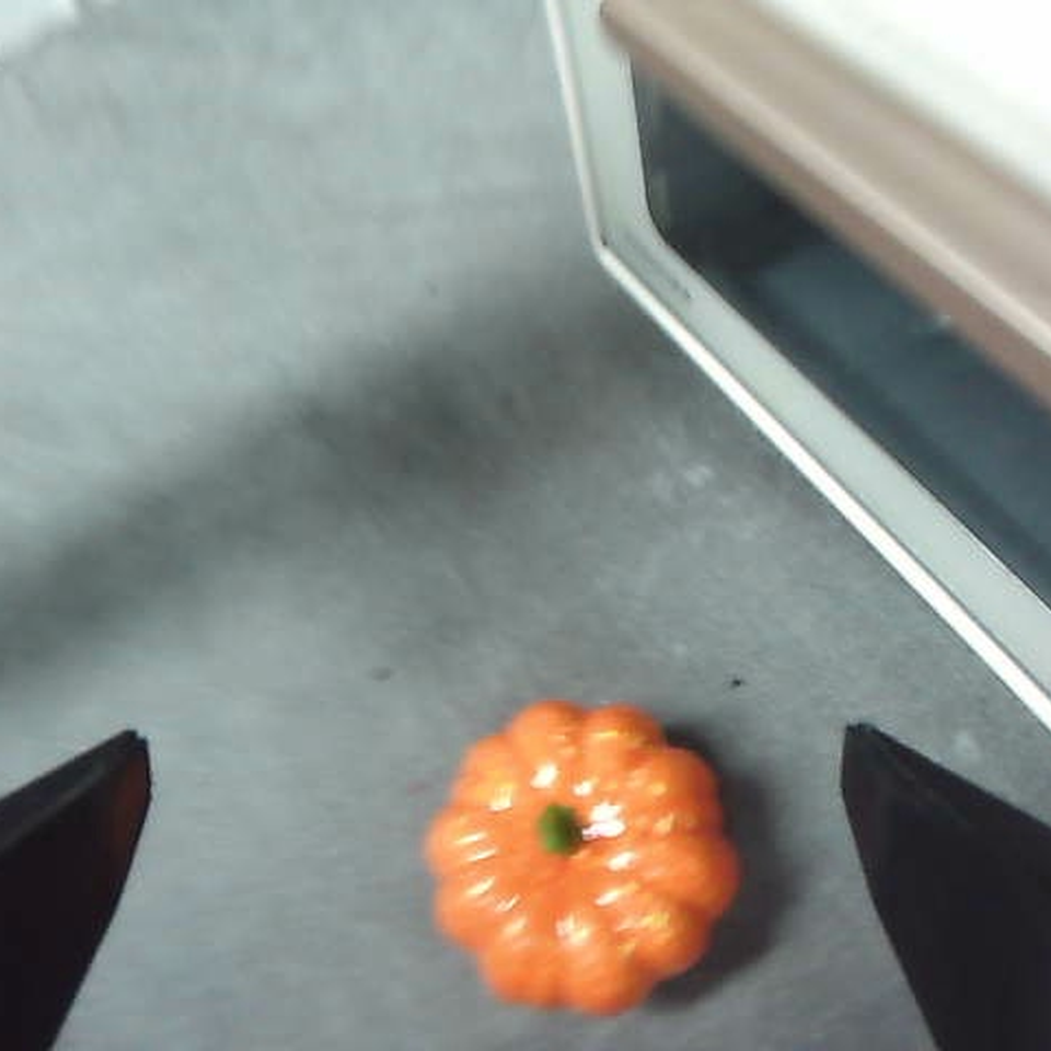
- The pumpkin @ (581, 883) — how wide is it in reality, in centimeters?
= 8.2
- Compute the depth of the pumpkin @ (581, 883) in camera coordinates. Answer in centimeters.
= 25.4
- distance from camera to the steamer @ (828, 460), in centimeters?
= 31.2
